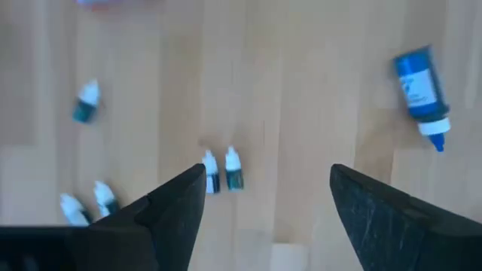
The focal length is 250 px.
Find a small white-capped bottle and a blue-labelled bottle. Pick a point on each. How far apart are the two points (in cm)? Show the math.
Small white-capped bottle: pixel (213, 187), depth ≈ 27.6 cm
Blue-labelled bottle: pixel (414, 64), depth ≈ 25.8 cm
Gap across the image ≈ 25.4 cm
Depth gap = 27.6 - 25.8 = 1.8 cm
Straight-line distance = sqrt(gap across the image^2 + depth gap^2) = sqrt(25.4^2 + 1.8^2) = 25.5 cm
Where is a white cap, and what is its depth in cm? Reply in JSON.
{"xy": [435, 127], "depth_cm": 26.6}
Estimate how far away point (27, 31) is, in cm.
27.4
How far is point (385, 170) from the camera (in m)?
0.30
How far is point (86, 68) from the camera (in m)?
0.28
